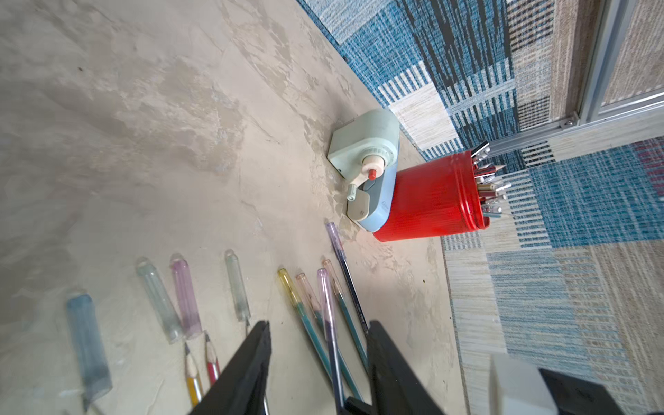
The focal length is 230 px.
How much extra distance from the camera does point column 525, row 263 have compared with point column 280, row 17? Answer in centimeters.
30.4

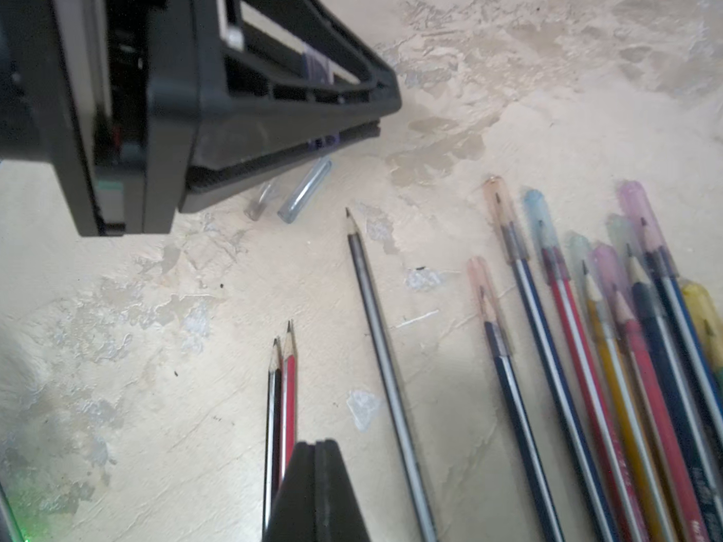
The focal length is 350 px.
How much extra distance from the camera does point column 682, row 73 have compared with point column 627, row 355? Answer in centimeters.
5.1

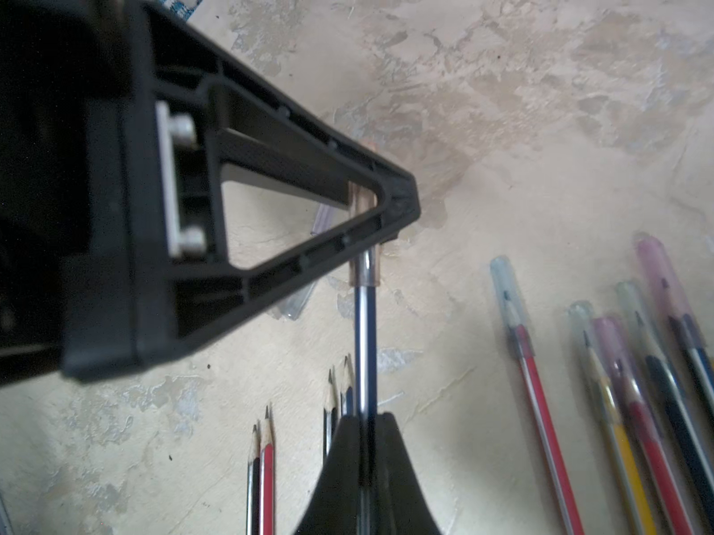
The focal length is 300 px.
How much extra distance from the camera does point column 209, row 405 have compared with point column 597, row 393? Answer in centimeters.
6.5

